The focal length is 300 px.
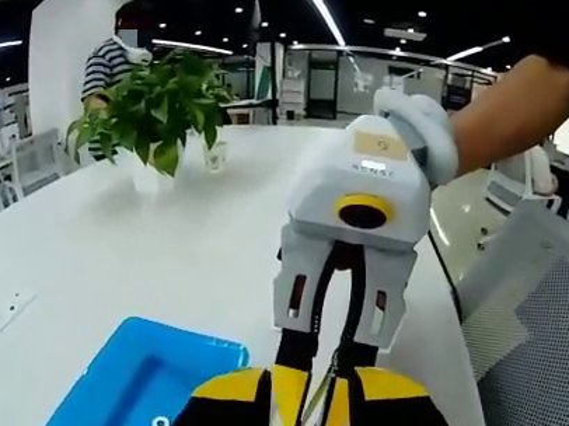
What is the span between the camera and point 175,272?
388 millimetres

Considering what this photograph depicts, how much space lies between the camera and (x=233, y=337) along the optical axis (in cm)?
28.5

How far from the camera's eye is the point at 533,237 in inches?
9.80

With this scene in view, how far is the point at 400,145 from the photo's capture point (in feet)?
0.422

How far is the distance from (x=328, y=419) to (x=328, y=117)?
250.02 inches

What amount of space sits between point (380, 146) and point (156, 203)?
0.594m

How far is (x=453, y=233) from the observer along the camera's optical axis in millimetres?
2178

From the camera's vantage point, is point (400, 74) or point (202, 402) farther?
point (400, 74)

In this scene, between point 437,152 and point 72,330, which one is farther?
point 72,330

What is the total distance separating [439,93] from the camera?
17.391ft

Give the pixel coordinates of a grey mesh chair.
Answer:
(568, 363)

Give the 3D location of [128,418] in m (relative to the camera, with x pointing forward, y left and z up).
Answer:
(0.181, 0.139, -0.170)

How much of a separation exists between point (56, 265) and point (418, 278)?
22.71 inches

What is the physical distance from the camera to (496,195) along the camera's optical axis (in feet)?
5.474

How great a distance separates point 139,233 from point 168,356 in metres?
0.316

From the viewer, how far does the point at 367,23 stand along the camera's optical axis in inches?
176.52

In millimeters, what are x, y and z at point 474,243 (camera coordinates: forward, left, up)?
(2013, -1516, -218)

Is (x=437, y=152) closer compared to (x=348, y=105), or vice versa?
(x=437, y=152)

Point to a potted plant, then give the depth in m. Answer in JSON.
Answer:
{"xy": [154, 110], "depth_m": 0.512}
